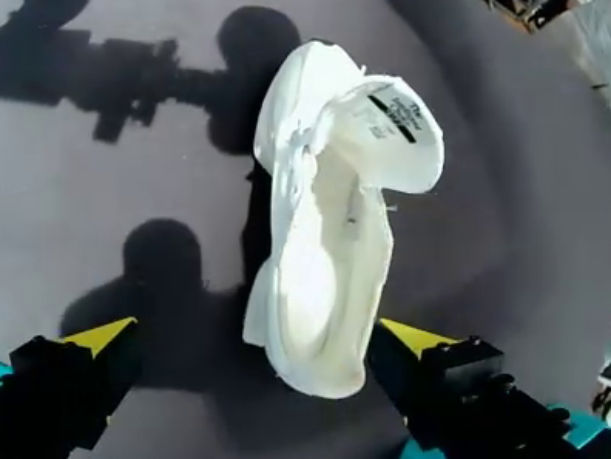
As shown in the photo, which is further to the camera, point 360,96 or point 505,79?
point 505,79

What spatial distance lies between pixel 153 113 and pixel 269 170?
0.124 m

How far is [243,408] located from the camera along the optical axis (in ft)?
0.924

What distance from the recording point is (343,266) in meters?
0.271

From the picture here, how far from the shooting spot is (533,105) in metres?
0.397

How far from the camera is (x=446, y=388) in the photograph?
0.069 m

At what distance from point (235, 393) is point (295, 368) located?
0.126 m

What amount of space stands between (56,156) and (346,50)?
325 mm

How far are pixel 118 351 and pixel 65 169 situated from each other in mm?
252

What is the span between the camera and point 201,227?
0.913 feet

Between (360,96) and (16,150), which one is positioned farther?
(16,150)

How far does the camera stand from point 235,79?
0.944 ft

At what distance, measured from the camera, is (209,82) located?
282mm

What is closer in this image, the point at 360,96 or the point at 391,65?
the point at 360,96

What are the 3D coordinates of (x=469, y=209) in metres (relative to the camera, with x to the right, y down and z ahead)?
(0.194, -0.019, 0.348)

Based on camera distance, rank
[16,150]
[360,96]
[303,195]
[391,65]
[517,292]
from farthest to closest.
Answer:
1. [517,292]
2. [391,65]
3. [16,150]
4. [303,195]
5. [360,96]

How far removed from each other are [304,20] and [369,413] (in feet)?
1.420

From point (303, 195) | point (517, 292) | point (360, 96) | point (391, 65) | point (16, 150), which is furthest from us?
point (517, 292)

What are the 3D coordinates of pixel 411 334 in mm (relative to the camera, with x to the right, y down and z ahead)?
(35, 34, 98)

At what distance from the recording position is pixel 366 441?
311mm

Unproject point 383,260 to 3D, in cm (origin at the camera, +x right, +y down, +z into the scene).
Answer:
(5.1, 2.0, 20.9)

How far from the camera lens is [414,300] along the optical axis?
326mm

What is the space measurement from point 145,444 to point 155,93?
1.180 ft
